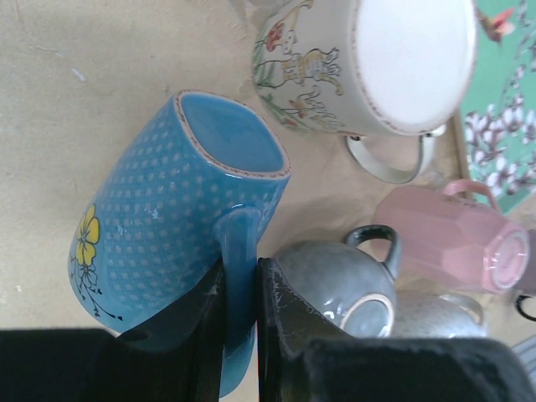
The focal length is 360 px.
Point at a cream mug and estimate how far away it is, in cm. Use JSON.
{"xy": [363, 67], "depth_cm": 18.1}
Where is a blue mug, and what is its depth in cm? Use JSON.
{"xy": [180, 211], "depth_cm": 12.9}
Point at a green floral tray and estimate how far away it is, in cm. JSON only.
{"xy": [535, 108], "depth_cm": 44.4}
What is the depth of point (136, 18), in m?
0.225
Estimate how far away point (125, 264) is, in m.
0.139
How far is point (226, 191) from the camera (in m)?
0.127
